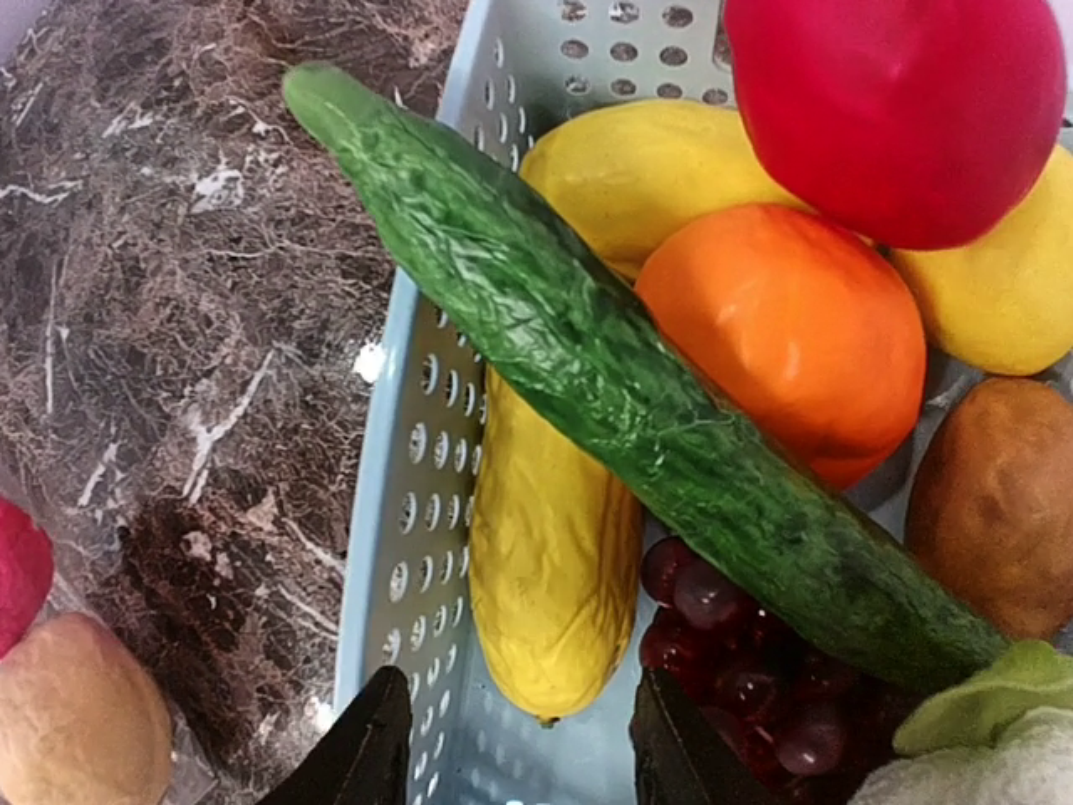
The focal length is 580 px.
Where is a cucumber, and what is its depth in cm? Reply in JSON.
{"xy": [487, 250], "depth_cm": 8.3}
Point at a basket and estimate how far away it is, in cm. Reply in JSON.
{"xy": [539, 62], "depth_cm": 14.7}
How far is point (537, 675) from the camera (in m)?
0.124
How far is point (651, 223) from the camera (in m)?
0.134
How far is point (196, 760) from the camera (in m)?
0.184
